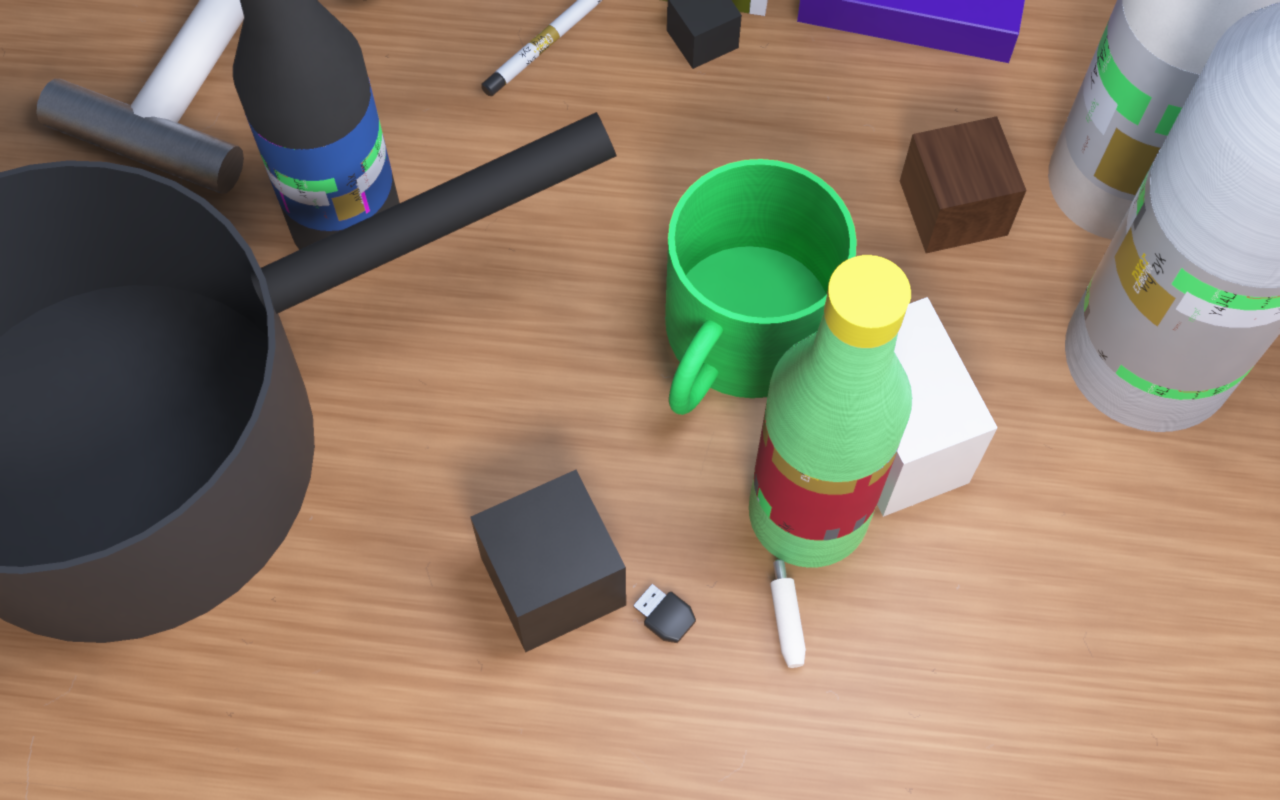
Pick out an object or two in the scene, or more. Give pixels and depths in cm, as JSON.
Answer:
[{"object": "plug", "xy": [787, 617], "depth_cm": 78.5}]

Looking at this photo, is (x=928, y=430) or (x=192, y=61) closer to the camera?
(x=928, y=430)

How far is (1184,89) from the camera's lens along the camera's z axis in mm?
757

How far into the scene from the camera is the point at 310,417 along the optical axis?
2.715ft

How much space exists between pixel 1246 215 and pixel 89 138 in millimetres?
587

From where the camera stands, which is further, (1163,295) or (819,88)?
(819,88)

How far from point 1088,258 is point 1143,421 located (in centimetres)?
10.0

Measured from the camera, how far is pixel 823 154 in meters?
0.904

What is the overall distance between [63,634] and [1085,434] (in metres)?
0.507

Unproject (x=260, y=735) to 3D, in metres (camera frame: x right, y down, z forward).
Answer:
(-0.177, 0.156, 0.773)

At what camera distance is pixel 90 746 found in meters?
0.771

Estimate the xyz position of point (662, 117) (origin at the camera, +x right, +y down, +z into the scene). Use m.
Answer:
(0.012, -0.156, 0.913)

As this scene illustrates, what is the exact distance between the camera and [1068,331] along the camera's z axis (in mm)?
853

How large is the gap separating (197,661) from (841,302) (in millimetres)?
373

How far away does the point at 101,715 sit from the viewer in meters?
0.777

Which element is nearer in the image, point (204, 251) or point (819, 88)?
point (204, 251)

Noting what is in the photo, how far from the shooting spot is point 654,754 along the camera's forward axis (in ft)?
2.527

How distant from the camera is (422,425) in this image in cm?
83.8
